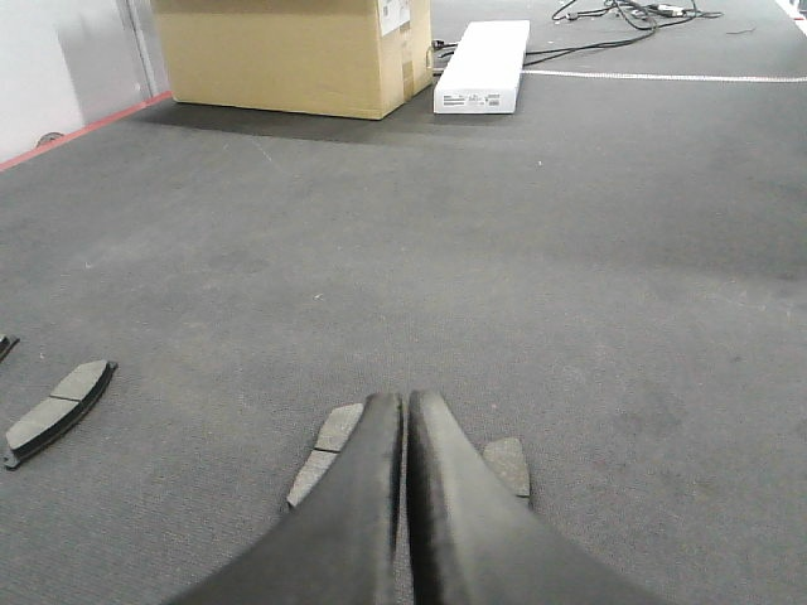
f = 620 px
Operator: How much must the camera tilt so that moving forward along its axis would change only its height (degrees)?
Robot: 56
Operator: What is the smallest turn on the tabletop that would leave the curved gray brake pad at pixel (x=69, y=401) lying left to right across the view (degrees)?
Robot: 68
